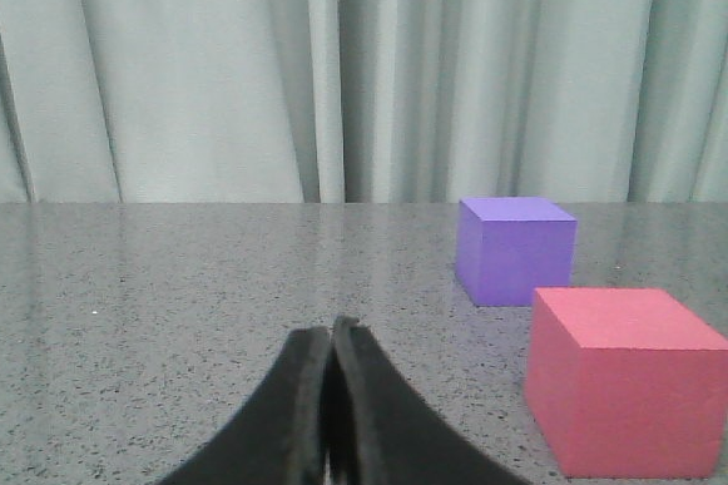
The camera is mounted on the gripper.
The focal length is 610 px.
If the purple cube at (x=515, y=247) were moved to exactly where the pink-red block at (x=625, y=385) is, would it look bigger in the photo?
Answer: Yes
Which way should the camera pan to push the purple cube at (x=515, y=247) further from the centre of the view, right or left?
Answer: Left
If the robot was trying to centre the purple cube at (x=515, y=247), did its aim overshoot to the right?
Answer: No
